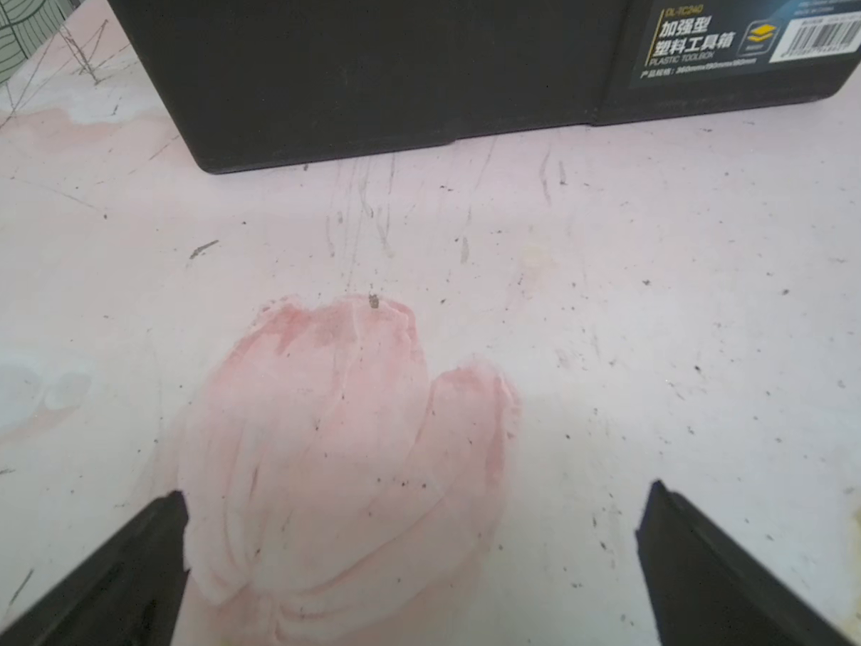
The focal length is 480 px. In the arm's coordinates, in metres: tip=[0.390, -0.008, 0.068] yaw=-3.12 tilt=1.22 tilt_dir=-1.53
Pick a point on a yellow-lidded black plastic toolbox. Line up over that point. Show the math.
Yellow-lidded black plastic toolbox: pixel (409, 20)
Spot straight below the gripper: (431, 583)
Offset right in the image: about 0.000 m
Offset up in the image: about 0.162 m
Image right, in the arm's axes = (cos(yaw), sin(yaw)) = (cos(-3.12), sin(-3.12)) = (-1.000, -0.022)
Image up, in the arm's axes = (-sin(yaw), cos(yaw)) = (0.022, -1.000)
Move = offset right * image right + offset up * image up = 0.000 * (-1.000, -0.022) + 0.162 * (0.022, -1.000) = (0.004, -0.162) m
New position = tip + move = (0.390, -0.008) + (0.004, -0.162) = (0.394, -0.170) m
Distance to move = sqrt(0.004^2 + (-0.162)^2) = 0.162 m
Lined up before moving (within 0.02 m)? 0.162 >= 0.02, so no
